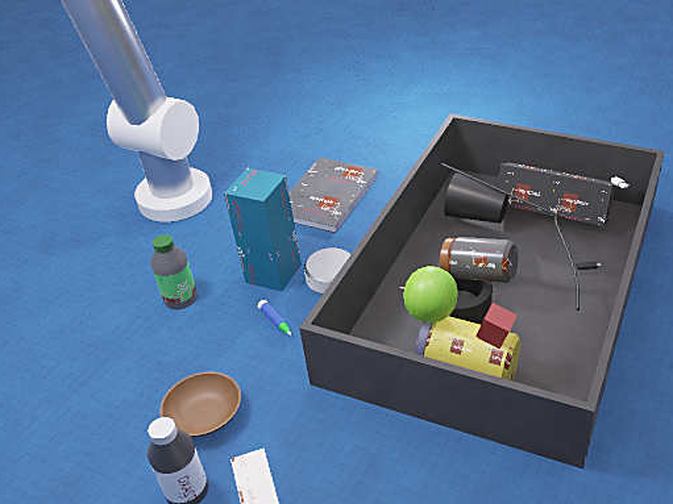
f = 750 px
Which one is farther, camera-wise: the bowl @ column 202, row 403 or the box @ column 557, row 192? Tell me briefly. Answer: The more distant is the box.
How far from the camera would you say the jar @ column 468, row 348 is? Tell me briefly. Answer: Maybe 1020 mm.
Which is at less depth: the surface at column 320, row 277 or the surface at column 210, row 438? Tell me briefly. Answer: The surface at column 210, row 438 is closer.
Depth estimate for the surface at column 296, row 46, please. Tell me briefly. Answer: Somewhere near 1976 mm.
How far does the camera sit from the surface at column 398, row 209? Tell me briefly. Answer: I'd estimate 1248 mm.
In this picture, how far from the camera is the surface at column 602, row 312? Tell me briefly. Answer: Around 1148 mm.
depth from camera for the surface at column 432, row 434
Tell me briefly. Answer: Close to 1016 mm.
